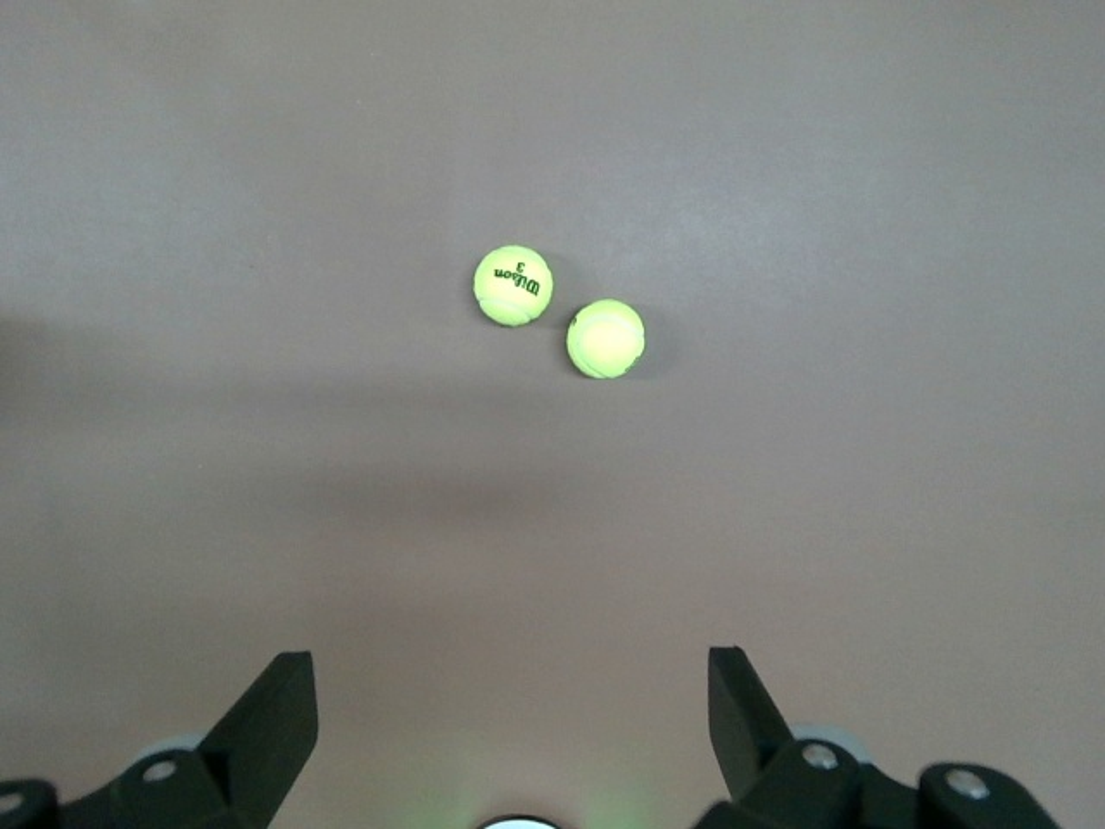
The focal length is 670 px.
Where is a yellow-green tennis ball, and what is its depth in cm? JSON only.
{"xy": [511, 285], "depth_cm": 55.6}
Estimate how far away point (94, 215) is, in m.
0.622
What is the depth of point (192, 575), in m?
0.685
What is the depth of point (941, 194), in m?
0.582
